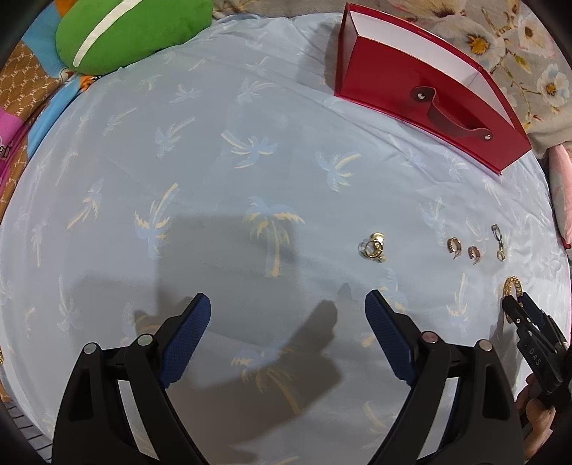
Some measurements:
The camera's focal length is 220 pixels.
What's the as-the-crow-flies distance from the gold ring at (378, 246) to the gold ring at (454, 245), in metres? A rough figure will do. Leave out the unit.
0.09
